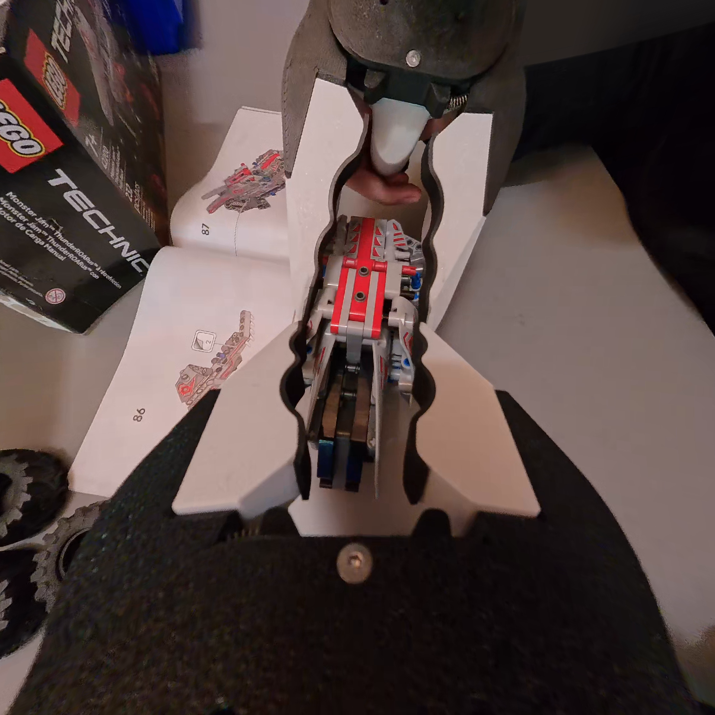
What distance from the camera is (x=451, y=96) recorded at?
0.135 m

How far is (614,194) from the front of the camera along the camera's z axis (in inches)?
11.81

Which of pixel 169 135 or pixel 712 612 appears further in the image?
pixel 169 135

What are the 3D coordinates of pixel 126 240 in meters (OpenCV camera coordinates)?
(-0.170, -0.086, 0.220)

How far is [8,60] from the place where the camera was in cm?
13.3

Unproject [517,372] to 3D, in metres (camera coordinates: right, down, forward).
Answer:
(0.125, 0.012, 0.235)

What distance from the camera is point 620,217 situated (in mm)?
290

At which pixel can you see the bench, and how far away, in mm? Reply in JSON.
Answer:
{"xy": [561, 309], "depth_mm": 255}

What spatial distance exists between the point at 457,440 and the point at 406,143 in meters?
0.159

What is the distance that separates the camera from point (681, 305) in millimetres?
259

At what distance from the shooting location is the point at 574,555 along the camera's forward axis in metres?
0.055

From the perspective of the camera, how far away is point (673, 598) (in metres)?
0.188

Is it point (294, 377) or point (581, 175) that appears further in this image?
point (581, 175)

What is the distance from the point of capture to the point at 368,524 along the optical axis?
0.648 ft

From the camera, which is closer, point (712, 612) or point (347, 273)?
point (347, 273)

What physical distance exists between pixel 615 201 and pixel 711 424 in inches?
8.54

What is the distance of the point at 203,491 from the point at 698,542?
0.306 metres

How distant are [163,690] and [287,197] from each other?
0.148m

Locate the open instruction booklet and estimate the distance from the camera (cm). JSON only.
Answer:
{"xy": [186, 348], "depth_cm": 23.0}
